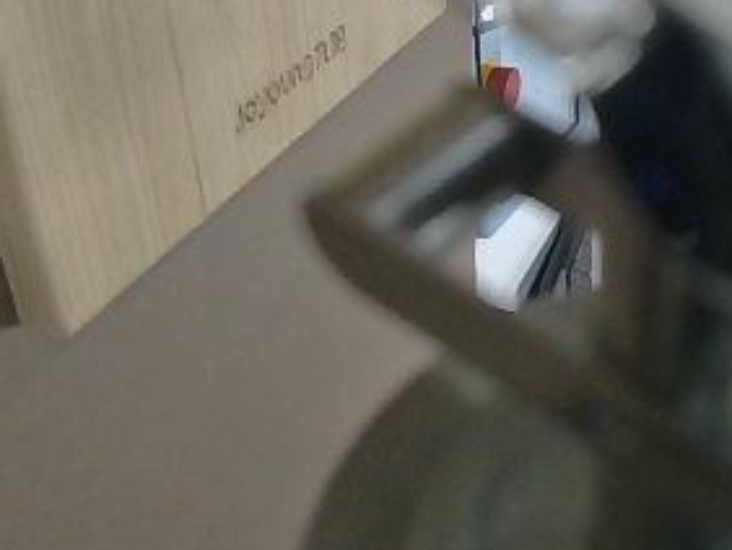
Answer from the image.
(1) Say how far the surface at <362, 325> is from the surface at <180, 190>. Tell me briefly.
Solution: My estimate is 18.9 cm.
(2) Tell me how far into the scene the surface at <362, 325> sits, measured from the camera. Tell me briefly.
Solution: Its depth is about 54.5 cm.
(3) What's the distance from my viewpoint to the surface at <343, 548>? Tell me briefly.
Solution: The camera is 20.0 cm from the surface at <343, 548>.
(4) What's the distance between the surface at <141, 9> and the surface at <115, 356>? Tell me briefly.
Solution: About 11.4 cm.
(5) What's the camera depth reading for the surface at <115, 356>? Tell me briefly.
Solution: Depth: 39.1 cm.
